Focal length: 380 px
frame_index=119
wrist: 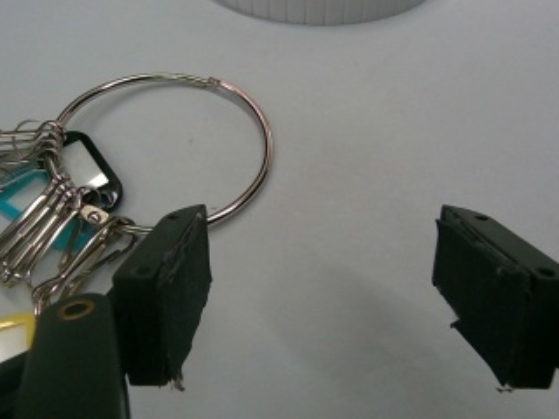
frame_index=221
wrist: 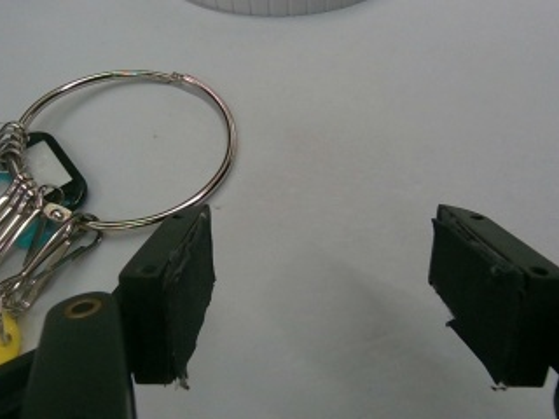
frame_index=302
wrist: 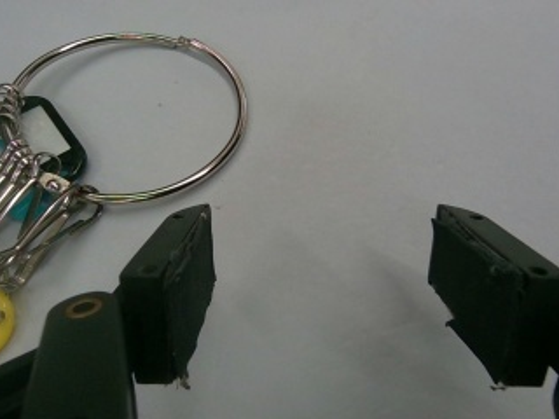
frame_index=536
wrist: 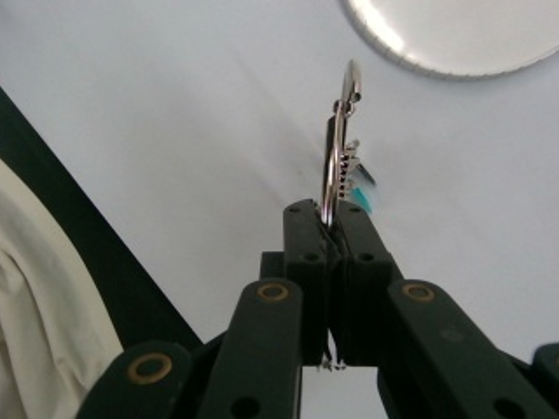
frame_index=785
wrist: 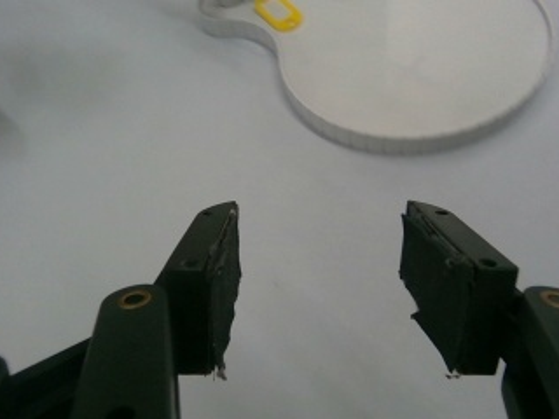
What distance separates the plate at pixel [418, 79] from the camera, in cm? 23
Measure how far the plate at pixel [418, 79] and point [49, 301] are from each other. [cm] 26
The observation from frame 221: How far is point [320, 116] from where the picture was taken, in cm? 17
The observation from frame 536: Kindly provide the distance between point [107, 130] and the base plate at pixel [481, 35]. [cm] 26
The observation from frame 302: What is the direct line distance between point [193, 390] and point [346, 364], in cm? 4
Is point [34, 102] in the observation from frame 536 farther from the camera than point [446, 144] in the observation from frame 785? Yes
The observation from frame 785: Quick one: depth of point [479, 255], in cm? 7
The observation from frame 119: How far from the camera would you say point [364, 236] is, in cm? 14
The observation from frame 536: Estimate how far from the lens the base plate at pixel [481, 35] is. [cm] 22
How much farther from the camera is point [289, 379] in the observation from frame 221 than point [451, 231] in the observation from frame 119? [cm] 3
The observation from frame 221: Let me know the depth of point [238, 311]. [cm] 13
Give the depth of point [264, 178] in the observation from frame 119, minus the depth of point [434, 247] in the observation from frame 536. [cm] -10
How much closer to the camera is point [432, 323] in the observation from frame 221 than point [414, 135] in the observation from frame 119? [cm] 4
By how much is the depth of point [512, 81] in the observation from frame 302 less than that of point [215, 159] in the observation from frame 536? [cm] 12
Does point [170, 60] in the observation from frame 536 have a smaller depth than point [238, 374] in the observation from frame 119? No
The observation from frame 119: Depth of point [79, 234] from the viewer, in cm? 13
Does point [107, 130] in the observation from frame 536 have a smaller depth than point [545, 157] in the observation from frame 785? No
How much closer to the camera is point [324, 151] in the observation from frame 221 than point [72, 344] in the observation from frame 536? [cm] 22
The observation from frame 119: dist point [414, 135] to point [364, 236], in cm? 6
